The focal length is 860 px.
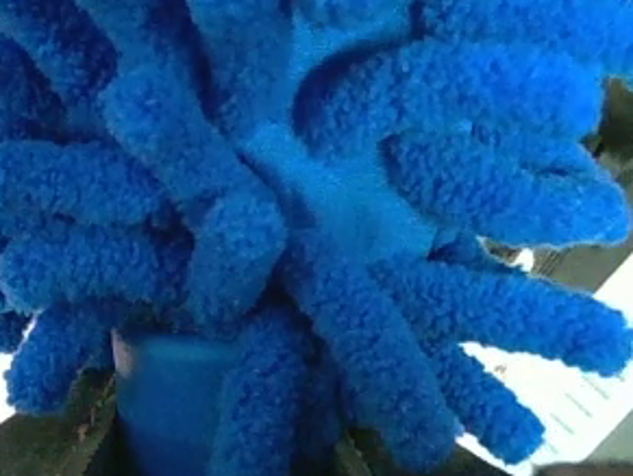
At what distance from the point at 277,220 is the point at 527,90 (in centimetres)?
3.0

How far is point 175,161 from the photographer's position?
0.093m

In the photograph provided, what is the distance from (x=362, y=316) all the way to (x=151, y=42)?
0.038 m

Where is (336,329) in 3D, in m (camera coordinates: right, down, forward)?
(0.002, 0.010, 0.096)

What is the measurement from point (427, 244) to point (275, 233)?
22 mm

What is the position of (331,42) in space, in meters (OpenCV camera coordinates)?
(0.002, -0.021, 0.094)

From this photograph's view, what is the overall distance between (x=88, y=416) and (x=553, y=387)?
12.85 inches

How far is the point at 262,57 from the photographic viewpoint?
9.1 centimetres

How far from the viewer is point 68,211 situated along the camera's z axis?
0.099 meters

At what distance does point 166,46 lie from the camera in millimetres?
92

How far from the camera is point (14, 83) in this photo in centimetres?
10.2

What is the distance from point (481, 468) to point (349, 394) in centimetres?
1.8

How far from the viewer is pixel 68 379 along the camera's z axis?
10.8 cm

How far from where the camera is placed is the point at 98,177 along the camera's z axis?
9.7 cm

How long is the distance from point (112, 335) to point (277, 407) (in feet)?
0.080

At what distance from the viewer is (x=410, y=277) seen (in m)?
0.105

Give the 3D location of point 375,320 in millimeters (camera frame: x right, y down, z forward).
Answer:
(6, 9, 96)

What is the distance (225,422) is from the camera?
0.319 ft
